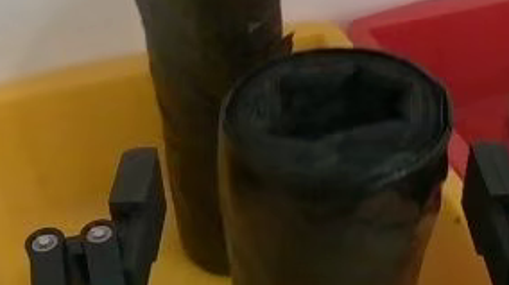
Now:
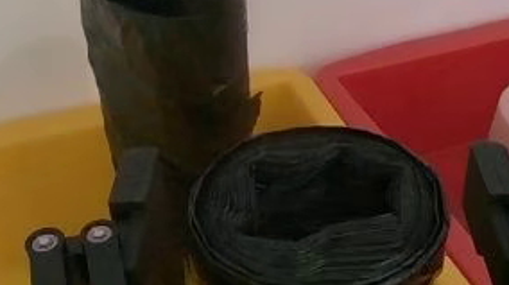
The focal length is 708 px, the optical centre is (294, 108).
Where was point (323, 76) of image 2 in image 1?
[354, 28]
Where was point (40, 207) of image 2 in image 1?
[90, 147]
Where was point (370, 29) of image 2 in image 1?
out of view
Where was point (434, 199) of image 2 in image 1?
[440, 108]
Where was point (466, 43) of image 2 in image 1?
out of view
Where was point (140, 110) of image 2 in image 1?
[182, 44]
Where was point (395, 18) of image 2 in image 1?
out of view
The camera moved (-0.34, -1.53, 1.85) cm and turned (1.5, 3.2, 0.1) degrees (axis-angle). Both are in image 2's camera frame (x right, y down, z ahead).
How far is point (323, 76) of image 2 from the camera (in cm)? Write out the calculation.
Match in image 1: (354, 28)
Lens distortion: small
Without the rotation = (354, 28) rotated by (-1.5, -3.2, -0.1) degrees = (314, 47)
Shift in y = 47 − 76 = -29 px
Pixels from centre = 47 − 108 = -61 px
Depth = (focal length × move down − pixels from centre × move ahead) / shift = (708 × (-1.53) − (-61) × 1.85) / (-29) = (-1083.24 − (-112.85)) / (-29) = -970.39 / (-29) = 33.5 cm
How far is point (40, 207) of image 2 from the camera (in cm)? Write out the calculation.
Match in image 1: (90, 147)
Lens distortion: small
Without the rotation = (90, 147) rotated by (-1.5, -3.2, -0.1) degrees = (46, 167)
Shift in y = 167 − 207 = -40 px
Pixels from centre = 167 − 108 = 59 px
Depth = (focal length × move down − pixels from centre × move ahead) / shift = (708 × (-1.53) − 59 × 1.85) / (-40) = (-1083.24 − 109.15) / (-40) = -1192.39 / (-40) = 29.8 cm
